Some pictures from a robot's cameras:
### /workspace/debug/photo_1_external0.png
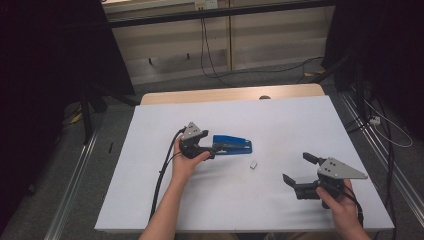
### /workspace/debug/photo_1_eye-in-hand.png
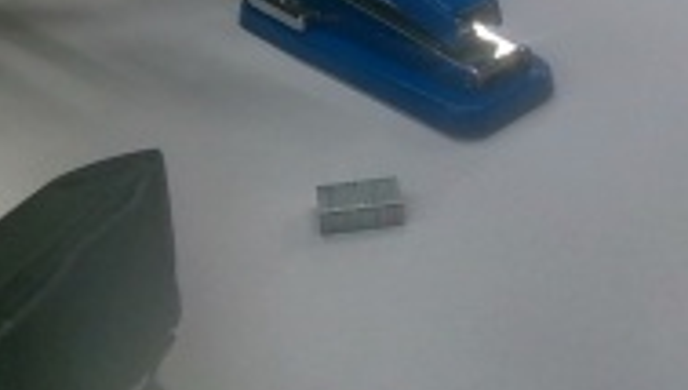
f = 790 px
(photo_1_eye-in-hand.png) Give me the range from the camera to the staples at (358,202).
22.7 cm
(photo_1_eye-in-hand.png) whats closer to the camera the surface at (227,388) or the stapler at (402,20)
the surface at (227,388)
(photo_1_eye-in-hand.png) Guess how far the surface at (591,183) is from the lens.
23.5 cm
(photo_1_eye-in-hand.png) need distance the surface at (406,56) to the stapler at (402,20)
1.3 cm
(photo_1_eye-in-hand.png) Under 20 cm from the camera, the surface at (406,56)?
no
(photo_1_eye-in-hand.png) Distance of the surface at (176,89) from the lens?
29.5 cm
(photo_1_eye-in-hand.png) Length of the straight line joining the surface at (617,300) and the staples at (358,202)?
7.6 cm
